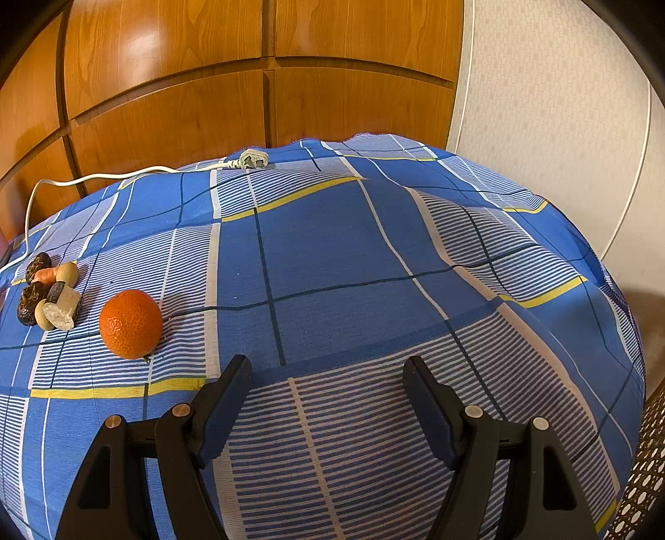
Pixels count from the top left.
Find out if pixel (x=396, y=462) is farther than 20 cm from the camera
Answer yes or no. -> no
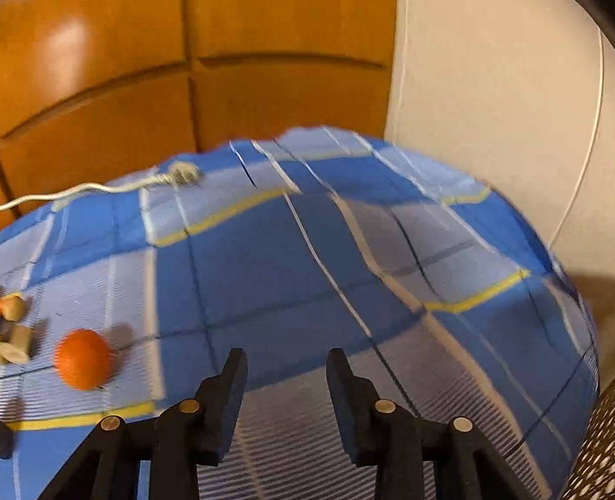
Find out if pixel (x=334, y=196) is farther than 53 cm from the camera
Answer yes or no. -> no
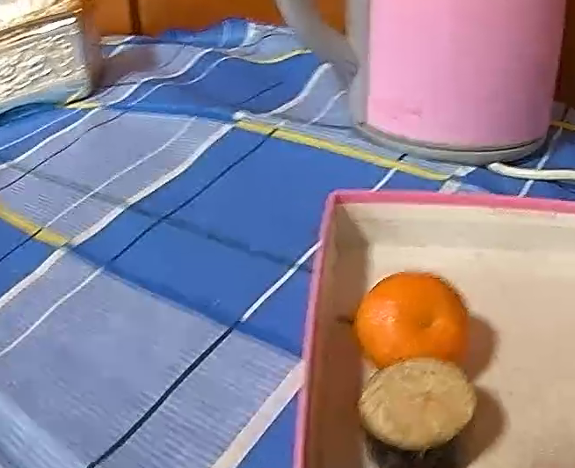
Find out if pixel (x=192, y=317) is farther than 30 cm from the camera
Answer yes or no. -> no
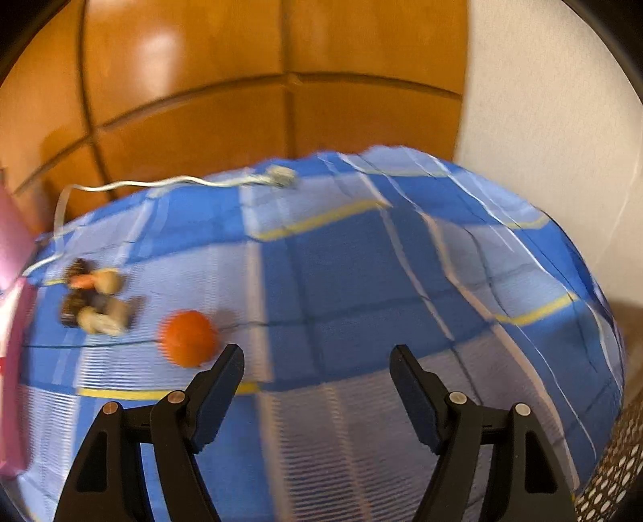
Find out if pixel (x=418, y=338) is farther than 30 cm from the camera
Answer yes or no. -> no
